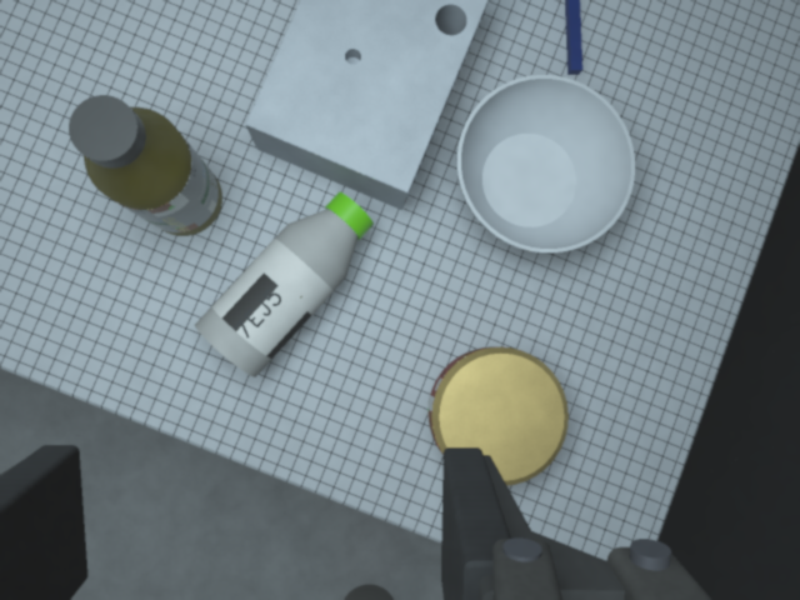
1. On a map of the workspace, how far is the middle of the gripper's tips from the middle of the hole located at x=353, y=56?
About 203 millimeters.
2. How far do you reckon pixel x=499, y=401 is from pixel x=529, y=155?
About 167 millimeters.
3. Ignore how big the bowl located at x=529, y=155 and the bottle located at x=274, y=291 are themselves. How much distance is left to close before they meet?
About 58 millimeters.
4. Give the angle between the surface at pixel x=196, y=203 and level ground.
About 90°.
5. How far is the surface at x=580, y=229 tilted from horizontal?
About 64°.
